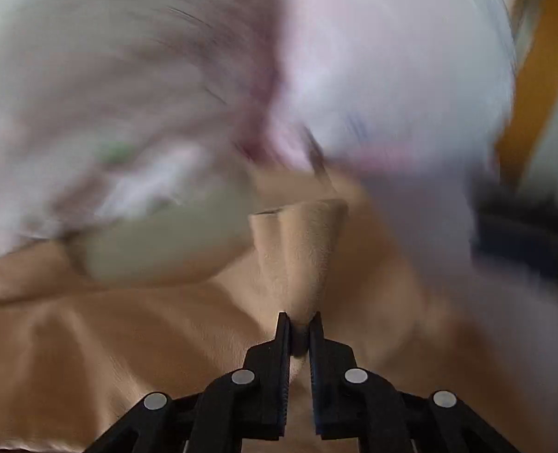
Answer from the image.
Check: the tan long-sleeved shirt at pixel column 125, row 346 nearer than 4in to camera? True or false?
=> false
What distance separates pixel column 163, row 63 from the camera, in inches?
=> roughly 7.1in
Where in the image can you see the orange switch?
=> This photo doesn't show any orange switch.
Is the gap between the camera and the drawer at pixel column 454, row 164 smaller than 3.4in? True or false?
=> The camera can't see the drawer from here.
